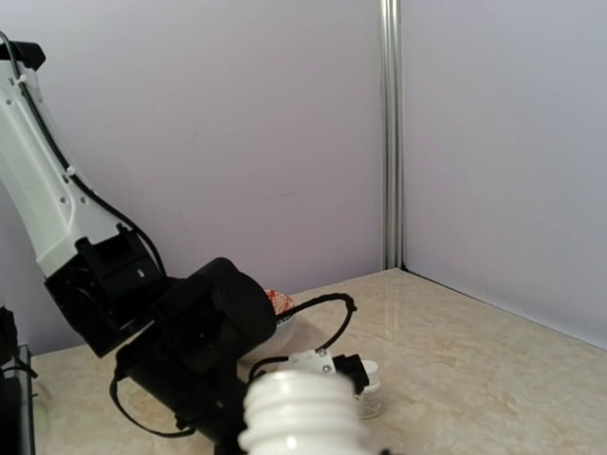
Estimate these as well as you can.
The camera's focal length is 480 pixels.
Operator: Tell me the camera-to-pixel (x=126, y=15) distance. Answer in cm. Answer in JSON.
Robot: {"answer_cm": 68.4}
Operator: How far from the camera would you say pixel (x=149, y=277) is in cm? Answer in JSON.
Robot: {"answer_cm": 36.7}
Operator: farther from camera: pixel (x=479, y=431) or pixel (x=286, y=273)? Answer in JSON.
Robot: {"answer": "pixel (x=286, y=273)"}
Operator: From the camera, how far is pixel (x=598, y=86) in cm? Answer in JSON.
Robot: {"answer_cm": 59.8}
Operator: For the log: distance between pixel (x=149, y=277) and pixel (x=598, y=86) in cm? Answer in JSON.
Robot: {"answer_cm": 63.0}
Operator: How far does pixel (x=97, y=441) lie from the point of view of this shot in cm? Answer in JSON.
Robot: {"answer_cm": 48.0}
